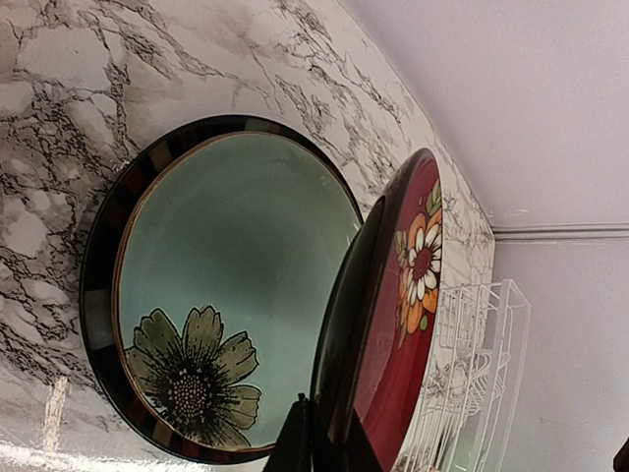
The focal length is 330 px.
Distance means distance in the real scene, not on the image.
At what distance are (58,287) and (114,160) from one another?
7.4 centimetres

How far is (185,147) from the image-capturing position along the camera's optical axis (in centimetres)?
15.8

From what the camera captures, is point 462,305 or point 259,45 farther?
point 462,305

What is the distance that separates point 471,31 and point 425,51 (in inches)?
2.73

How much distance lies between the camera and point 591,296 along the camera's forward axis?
59.2 cm

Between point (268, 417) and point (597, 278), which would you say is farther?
point (597, 278)

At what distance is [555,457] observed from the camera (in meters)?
0.50

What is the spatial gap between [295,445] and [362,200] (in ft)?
0.90

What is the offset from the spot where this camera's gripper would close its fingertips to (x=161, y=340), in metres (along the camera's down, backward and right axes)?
(-0.004, -0.056, -0.081)

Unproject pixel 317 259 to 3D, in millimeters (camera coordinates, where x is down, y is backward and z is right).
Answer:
(12, -235, -2)

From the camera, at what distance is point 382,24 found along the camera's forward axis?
0.34m

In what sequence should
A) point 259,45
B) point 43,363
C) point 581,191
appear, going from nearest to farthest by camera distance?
1. point 43,363
2. point 259,45
3. point 581,191

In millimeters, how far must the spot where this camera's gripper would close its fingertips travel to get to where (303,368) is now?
139

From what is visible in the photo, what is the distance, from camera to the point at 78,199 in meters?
0.14

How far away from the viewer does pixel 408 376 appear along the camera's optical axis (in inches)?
6.97

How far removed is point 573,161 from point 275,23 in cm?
53.6

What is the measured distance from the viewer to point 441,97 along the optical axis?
0.44 metres

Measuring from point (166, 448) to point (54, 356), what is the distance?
0.08 metres

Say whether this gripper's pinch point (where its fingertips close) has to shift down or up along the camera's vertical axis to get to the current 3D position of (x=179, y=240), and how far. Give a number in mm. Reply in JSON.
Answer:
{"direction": "up", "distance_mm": 54}

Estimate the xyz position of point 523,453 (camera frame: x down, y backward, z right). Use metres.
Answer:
(0.479, -0.551, 0.459)

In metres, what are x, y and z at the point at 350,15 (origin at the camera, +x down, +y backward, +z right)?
(-0.263, -0.322, 0.034)

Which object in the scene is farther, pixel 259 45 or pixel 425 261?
pixel 259 45

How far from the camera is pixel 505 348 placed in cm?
68.7

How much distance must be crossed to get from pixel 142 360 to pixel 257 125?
14.5 centimetres

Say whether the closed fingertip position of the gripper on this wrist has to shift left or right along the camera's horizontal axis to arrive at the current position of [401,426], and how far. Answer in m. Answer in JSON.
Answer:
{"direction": "right", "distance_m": 0.045}

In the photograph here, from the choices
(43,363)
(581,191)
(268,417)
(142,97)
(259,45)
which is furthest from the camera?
(581,191)

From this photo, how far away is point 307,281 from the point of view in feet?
0.75
